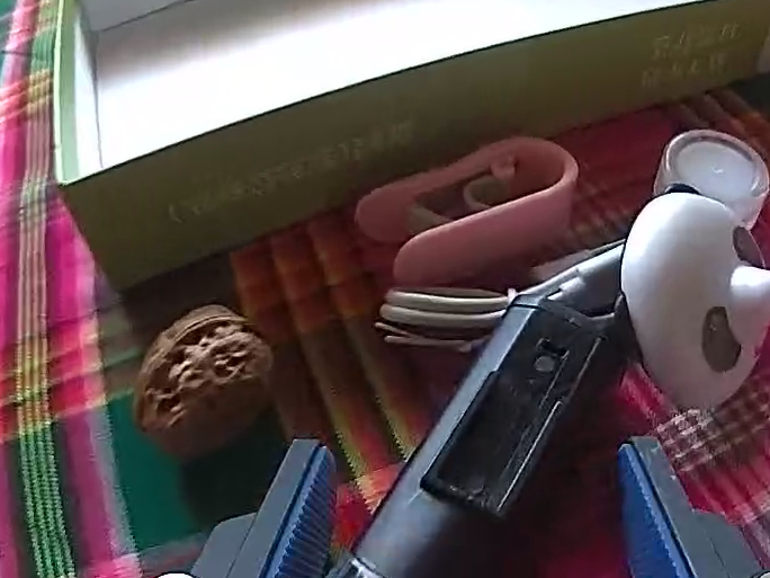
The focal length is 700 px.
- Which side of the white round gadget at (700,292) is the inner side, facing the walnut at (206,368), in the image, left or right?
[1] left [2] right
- [1] left
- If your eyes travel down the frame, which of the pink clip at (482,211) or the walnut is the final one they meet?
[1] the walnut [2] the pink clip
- [1] the walnut
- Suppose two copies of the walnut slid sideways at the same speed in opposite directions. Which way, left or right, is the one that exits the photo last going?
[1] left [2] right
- [2] right
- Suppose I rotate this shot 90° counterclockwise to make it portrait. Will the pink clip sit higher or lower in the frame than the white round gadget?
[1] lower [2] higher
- [1] lower
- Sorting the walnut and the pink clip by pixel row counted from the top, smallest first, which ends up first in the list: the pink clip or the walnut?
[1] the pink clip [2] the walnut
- [1] the pink clip
